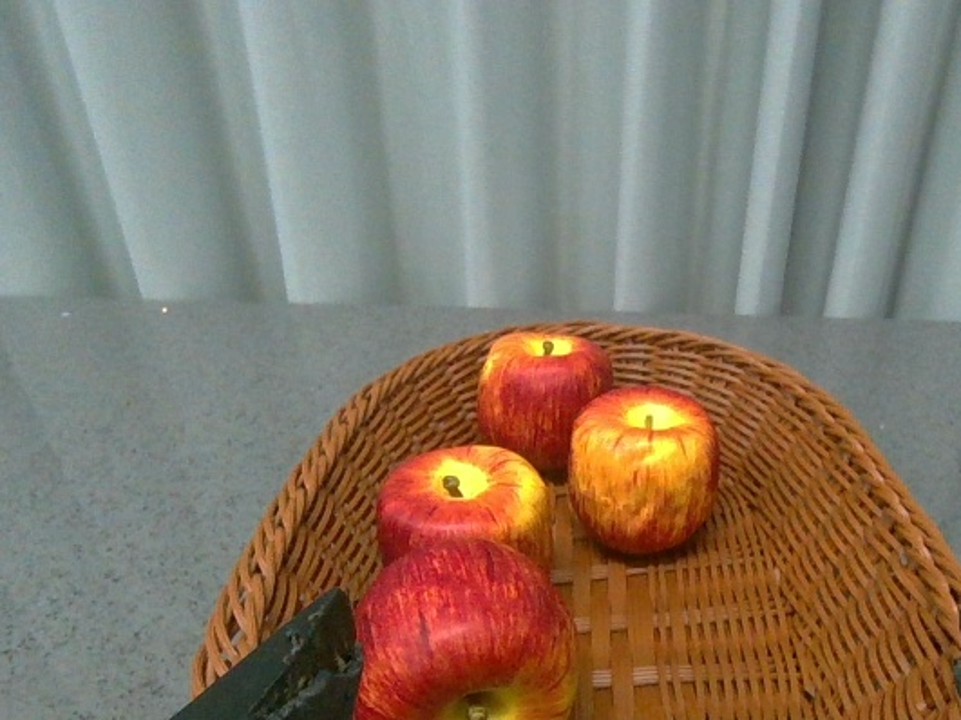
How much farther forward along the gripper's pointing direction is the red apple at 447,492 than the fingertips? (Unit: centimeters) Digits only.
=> 14.6
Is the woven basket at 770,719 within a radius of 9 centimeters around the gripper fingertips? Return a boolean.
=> False
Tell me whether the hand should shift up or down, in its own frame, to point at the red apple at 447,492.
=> down
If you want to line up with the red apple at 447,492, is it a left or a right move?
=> left
